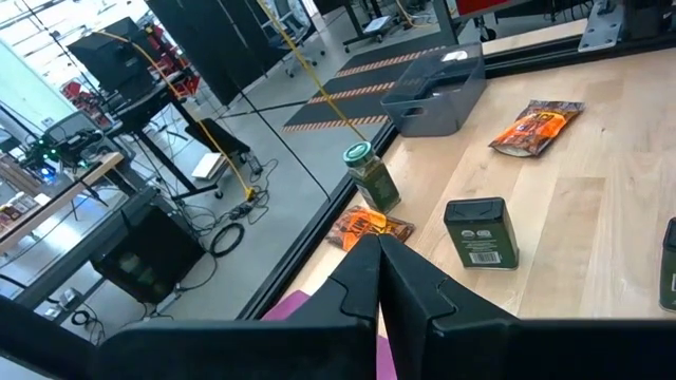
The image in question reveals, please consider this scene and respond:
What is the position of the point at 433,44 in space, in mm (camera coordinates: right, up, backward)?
(932, 1492, -3428)

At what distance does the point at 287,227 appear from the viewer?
226.1 centimetres

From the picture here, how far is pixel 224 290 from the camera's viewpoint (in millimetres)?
2075

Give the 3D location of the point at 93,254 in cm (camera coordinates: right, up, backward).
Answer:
(-154.3, -38.5, -211.4)

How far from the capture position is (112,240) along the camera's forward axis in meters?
2.129

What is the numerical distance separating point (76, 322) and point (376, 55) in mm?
3853

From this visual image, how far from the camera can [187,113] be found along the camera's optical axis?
3019 millimetres

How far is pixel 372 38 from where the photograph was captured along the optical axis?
4.655 metres

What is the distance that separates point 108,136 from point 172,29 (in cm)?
264.0

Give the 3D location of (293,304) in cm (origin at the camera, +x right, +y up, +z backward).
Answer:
(-6.3, -14.8, -45.3)

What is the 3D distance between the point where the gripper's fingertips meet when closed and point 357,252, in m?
0.022

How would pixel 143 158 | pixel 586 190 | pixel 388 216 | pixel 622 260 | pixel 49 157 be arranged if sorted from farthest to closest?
pixel 143 158 → pixel 49 157 → pixel 388 216 → pixel 586 190 → pixel 622 260

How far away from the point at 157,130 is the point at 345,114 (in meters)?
1.938

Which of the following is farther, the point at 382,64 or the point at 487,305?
the point at 382,64

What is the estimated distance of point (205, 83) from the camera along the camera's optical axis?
5158 millimetres

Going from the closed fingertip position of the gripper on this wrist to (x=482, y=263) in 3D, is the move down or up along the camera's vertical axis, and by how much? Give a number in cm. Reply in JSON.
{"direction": "down", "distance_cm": 5.8}

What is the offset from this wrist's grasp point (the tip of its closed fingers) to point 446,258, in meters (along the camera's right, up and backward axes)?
(0.119, -0.060, -0.309)

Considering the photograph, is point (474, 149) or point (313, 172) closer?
point (474, 149)

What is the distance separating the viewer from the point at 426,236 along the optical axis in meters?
0.458

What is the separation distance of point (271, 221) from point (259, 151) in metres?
1.316

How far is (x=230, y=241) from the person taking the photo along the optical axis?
8.039ft

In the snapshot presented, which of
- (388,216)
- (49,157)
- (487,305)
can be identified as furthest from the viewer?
(49,157)

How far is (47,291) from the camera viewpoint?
2094 mm

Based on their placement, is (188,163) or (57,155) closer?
(57,155)

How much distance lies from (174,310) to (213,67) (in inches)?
157.91

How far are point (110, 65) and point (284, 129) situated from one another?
1593mm

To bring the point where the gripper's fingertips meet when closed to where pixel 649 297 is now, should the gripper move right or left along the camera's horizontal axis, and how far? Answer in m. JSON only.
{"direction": "right", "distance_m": 0.253}
